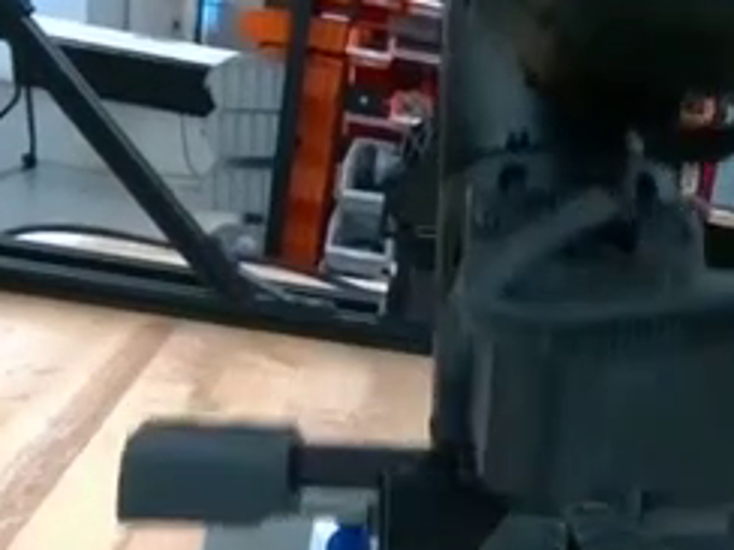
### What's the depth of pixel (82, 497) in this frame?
47.6 centimetres

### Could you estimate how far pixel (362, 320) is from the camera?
74.6 centimetres

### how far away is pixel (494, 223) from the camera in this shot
19.7 centimetres

